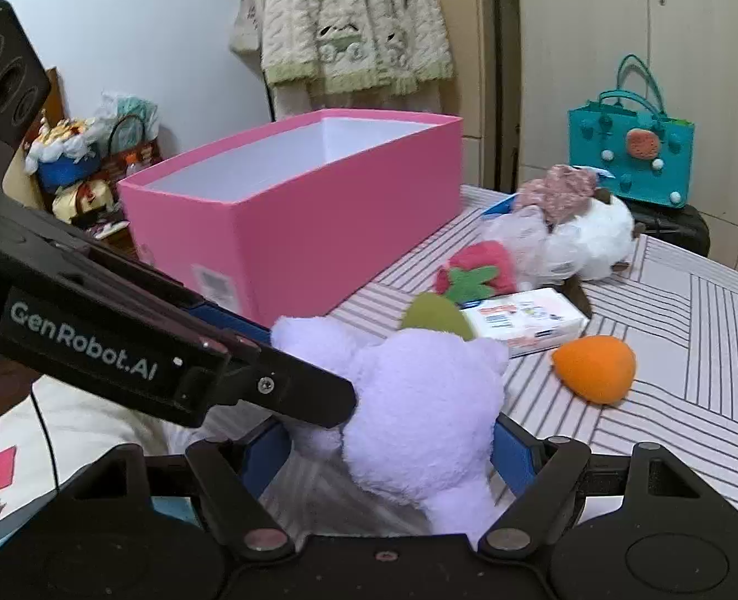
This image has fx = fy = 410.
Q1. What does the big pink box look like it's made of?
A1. Cardboard

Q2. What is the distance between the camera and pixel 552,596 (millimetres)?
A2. 39

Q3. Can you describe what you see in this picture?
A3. My gripper is around a fluffy lilac plush toy above a striped cloth surface, with an open pink box, a small white pack, an orange egg-shaped item and other odds and ends nearby, and a teal bag further back.

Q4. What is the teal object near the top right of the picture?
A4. It is a teal bag with handles and pom-pom-like decorations.

